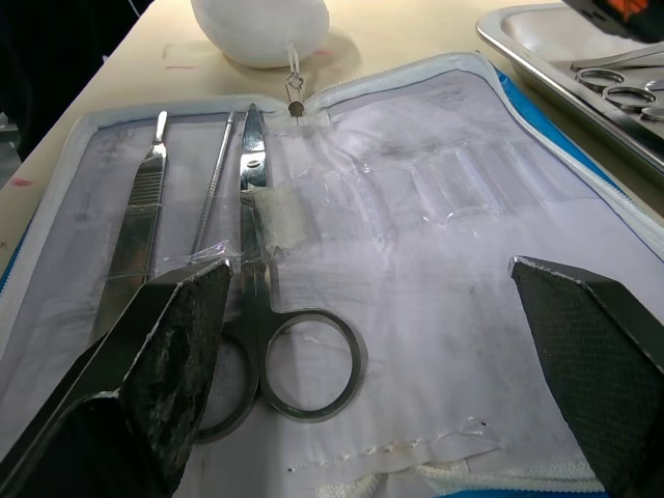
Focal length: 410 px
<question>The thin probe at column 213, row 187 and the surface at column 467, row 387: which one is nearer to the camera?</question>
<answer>The surface at column 467, row 387 is the nearer one.</answer>
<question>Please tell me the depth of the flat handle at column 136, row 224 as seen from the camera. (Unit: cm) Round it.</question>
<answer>I'd estimate 12 centimetres.</answer>
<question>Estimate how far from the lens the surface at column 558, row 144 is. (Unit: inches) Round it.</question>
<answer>That's 6 inches.</answer>
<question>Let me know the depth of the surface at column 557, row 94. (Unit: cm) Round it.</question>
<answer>It's about 16 centimetres away.</answer>
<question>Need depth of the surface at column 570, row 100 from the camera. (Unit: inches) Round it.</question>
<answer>That's 6 inches.</answer>
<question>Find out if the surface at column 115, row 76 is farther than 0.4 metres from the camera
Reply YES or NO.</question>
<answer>NO</answer>
